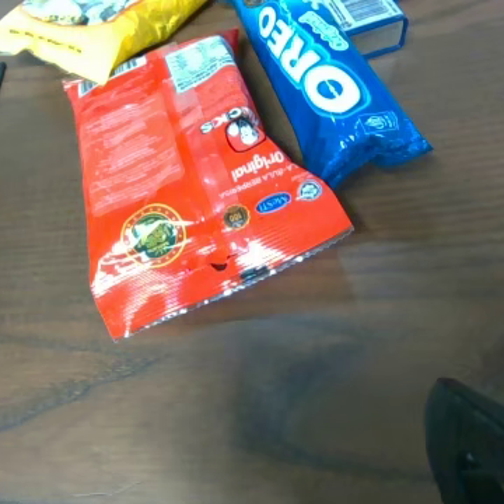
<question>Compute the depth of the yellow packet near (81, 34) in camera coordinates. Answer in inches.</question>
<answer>10.1</answer>
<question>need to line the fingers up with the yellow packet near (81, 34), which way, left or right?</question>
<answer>left</answer>
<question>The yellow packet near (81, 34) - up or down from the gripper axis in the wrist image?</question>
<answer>up</answer>
